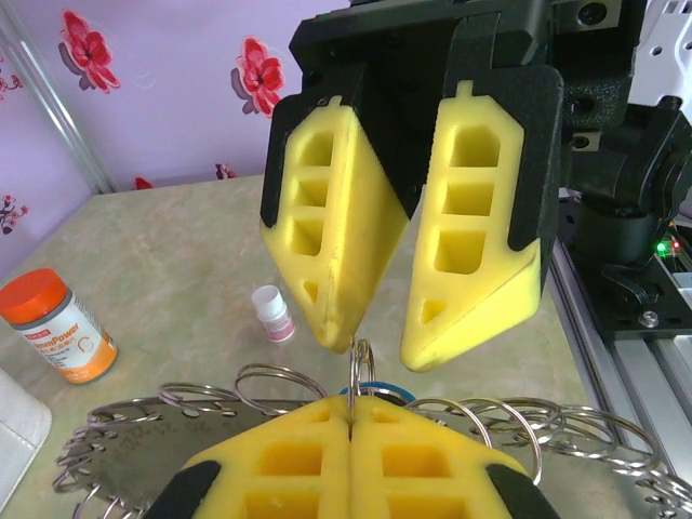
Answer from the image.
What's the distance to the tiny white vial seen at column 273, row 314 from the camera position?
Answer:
38.4 centimetres
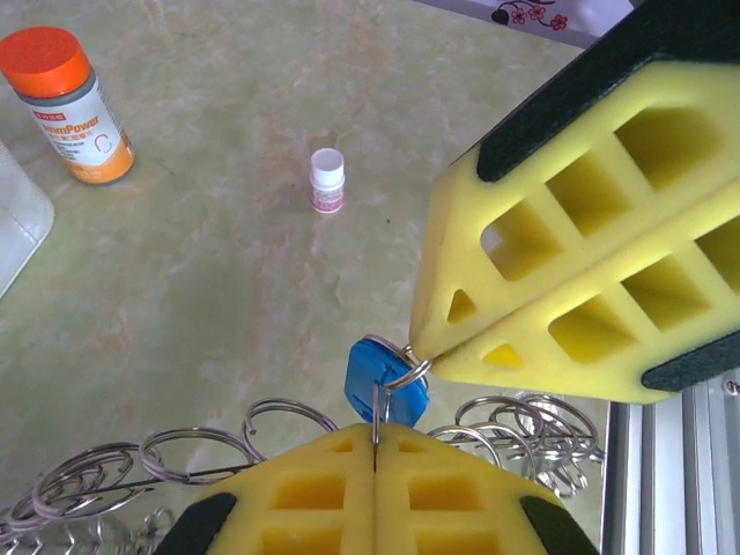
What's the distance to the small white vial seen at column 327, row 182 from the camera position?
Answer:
35.5 centimetres
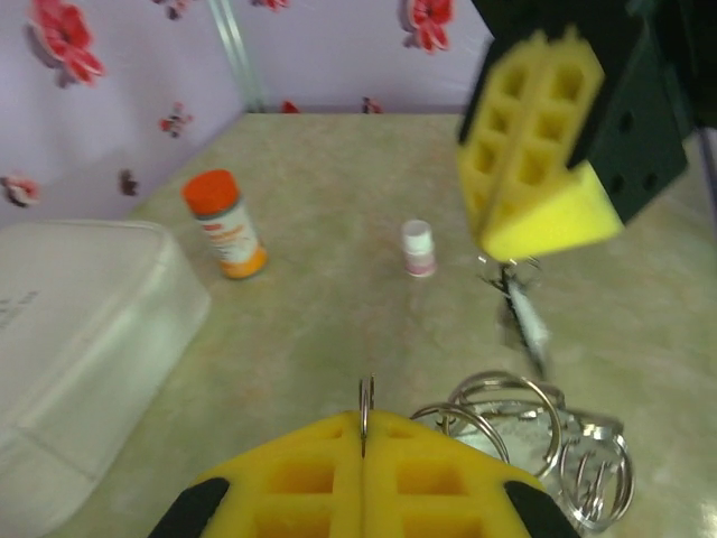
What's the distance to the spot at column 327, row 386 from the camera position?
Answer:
36.2 centimetres
